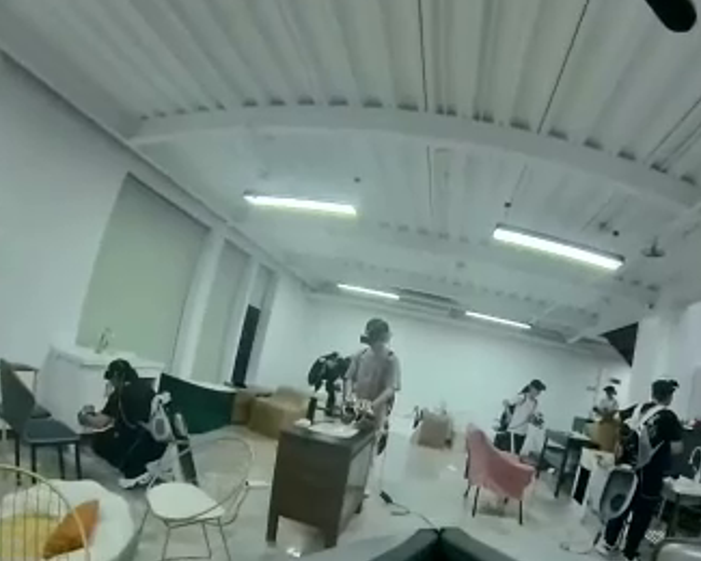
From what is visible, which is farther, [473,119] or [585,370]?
[585,370]

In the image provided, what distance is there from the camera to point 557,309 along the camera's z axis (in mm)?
4257

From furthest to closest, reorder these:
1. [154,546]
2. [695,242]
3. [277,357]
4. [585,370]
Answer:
[277,357] → [585,370] → [695,242] → [154,546]

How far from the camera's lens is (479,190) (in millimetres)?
2762

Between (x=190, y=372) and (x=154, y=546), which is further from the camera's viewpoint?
(x=190, y=372)

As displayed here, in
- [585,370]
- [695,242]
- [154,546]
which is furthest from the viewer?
[585,370]

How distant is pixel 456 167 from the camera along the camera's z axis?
2.583 metres

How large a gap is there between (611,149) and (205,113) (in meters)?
2.938

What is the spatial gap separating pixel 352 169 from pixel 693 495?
4044mm

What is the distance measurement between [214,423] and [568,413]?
198.77 inches

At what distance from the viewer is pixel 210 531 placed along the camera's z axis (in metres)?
1.640

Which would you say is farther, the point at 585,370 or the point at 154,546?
the point at 585,370

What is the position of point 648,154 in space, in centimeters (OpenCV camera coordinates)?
(177.4, -95.3, 159.7)

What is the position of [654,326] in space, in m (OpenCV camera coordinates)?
(3.640, 0.327, 2.929)

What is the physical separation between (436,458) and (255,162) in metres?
4.522

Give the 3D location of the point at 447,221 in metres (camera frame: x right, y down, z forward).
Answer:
(0.996, -0.658, 3.469)

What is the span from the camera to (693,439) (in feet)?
5.706

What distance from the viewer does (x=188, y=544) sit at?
1457 millimetres

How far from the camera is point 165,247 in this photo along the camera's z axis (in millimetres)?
3992

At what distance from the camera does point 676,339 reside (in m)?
2.521

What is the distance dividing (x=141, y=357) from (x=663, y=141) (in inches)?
200.57

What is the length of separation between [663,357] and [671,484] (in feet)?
5.232

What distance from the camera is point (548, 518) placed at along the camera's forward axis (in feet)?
7.750
